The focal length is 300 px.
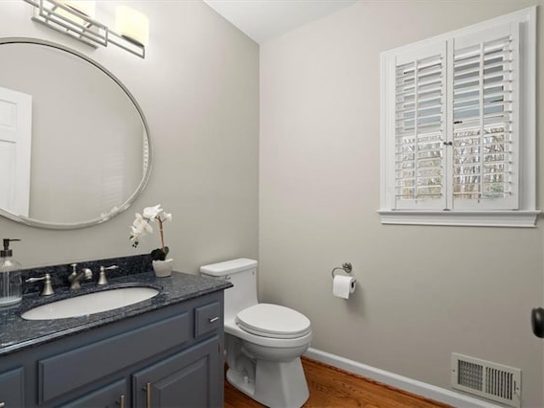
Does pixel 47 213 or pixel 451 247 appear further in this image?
pixel 451 247

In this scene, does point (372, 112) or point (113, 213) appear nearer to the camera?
point (113, 213)

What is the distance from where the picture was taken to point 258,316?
1.88 m

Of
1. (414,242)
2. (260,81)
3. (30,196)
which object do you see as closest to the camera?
(30,196)

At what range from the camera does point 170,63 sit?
1.92 meters

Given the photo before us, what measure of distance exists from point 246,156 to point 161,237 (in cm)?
104

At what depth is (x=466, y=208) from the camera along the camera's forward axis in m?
1.70

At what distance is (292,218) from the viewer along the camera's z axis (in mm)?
2411

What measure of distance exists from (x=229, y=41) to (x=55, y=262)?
1927 millimetres

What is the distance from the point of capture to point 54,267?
53.4 inches

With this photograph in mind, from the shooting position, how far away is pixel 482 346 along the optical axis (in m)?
1.67

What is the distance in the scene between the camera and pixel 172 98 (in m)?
1.93

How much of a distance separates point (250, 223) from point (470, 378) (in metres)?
1.78

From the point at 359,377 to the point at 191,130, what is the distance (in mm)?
2062

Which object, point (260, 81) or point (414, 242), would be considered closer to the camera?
point (414, 242)

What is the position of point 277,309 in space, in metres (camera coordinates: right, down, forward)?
(0.04, 0.71, 2.01)

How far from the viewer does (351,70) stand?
2.13 meters

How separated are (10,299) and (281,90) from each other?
7.10 feet

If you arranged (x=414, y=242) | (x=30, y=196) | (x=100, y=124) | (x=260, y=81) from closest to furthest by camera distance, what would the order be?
(x=30, y=196) → (x=100, y=124) → (x=414, y=242) → (x=260, y=81)

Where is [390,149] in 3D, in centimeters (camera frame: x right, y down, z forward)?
(79, -36, 195)

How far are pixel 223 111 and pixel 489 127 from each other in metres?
1.73

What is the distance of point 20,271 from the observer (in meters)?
1.24

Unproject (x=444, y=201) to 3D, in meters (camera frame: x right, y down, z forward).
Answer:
(1.04, -0.01, 1.76)
